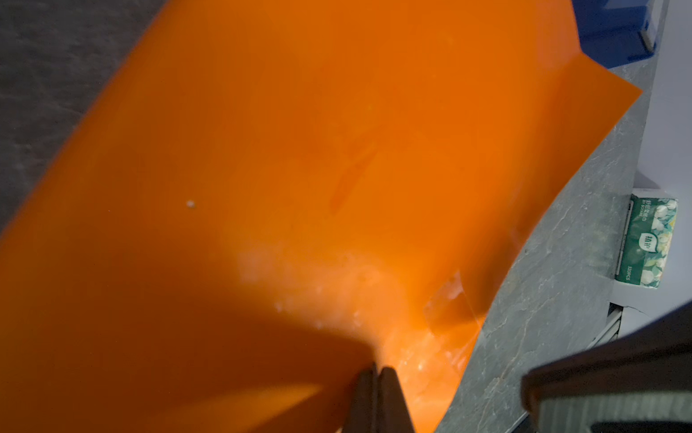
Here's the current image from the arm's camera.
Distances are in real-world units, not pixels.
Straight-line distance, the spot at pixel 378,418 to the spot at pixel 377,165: 56 mm.
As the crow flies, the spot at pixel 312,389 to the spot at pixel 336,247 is 37 mm.
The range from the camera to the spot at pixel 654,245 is 437 mm.
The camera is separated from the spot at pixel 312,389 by 80 mm.
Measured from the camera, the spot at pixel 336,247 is 72 mm away.
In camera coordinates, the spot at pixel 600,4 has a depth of 195 mm.
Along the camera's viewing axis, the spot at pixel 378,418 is 72 mm out.
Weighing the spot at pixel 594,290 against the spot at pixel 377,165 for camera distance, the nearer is the spot at pixel 377,165.
